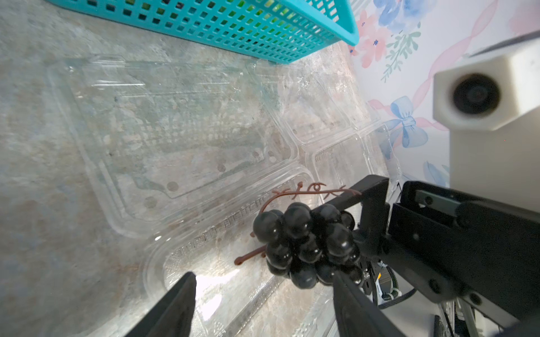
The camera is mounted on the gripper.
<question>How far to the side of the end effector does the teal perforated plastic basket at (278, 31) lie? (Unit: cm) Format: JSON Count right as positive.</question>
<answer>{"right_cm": 1.4}</answer>
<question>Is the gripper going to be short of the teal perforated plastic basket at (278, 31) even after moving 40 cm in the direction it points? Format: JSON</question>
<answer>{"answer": false}</answer>
